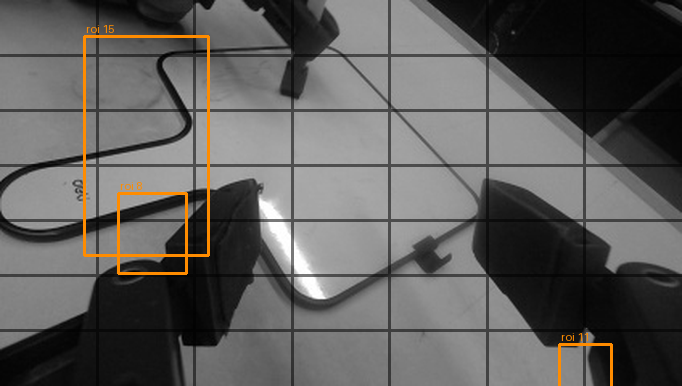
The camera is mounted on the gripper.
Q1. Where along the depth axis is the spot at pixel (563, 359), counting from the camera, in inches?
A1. 7.7 in

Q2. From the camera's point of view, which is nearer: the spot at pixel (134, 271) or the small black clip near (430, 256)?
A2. the spot at pixel (134, 271)

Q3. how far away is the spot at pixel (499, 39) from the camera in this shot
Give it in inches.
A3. 68.5 in

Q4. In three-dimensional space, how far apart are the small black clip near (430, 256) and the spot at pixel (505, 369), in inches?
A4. 2.7 in

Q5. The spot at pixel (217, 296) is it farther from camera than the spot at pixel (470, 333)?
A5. no

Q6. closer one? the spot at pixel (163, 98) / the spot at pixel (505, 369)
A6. the spot at pixel (505, 369)

